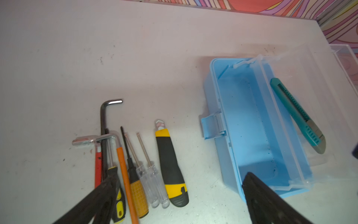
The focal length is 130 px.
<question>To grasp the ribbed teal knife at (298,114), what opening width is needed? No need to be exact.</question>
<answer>~3 cm</answer>
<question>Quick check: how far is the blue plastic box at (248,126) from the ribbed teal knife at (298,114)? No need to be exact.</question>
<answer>~10 cm</answer>
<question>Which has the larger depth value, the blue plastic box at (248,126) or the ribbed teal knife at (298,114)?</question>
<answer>the blue plastic box</answer>
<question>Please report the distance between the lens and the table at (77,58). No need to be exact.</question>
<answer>~30 cm</answer>
